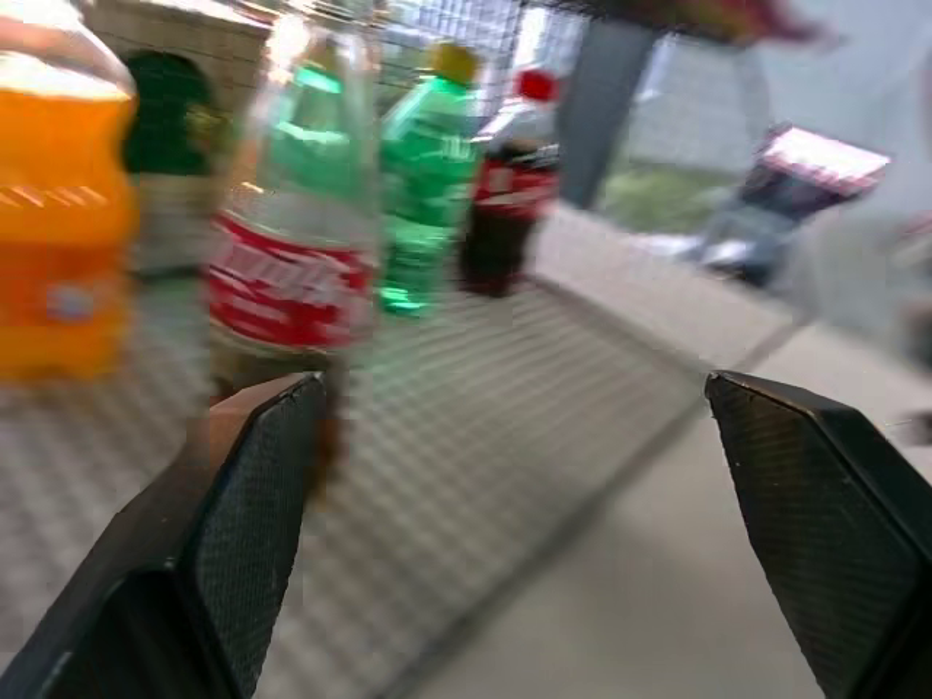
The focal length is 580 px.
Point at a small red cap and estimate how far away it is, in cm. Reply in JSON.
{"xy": [535, 83], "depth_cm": 38.1}
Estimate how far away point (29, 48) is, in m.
0.179
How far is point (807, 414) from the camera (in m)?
0.075
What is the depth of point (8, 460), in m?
0.196
